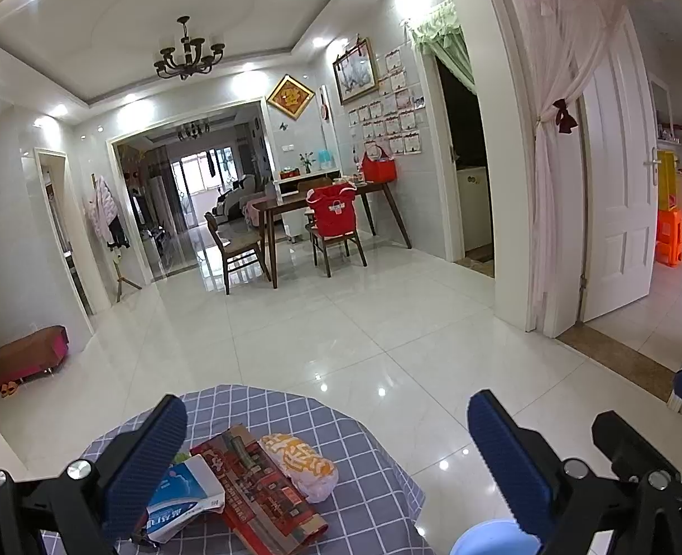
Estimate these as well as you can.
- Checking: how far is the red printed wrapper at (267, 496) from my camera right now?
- 1.1 feet
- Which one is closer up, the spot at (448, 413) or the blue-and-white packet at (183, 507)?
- The blue-and-white packet at (183, 507)
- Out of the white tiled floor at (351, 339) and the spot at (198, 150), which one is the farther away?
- The spot at (198, 150)
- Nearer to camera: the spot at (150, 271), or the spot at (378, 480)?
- The spot at (378, 480)
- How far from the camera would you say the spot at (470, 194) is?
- 9.5 feet
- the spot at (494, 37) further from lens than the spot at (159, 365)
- No
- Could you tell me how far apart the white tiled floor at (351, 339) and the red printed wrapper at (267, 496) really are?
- 5.6 feet
